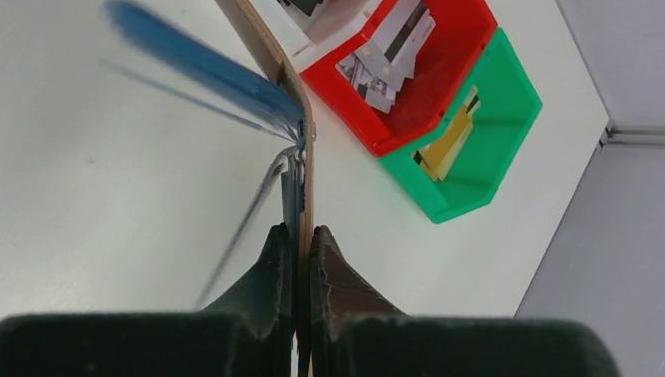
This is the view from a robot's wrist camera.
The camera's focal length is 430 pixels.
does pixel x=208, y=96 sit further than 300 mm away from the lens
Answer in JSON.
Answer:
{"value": true}
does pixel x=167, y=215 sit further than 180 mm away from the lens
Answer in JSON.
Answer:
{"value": true}
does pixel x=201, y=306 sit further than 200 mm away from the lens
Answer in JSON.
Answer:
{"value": true}
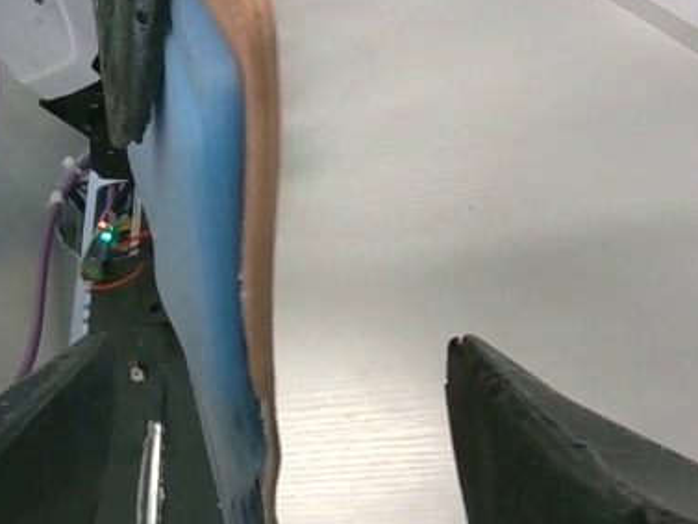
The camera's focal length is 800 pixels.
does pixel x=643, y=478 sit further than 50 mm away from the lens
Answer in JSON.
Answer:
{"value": true}
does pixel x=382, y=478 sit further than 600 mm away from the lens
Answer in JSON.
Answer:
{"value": false}
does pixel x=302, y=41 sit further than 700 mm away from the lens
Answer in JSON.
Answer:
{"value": false}
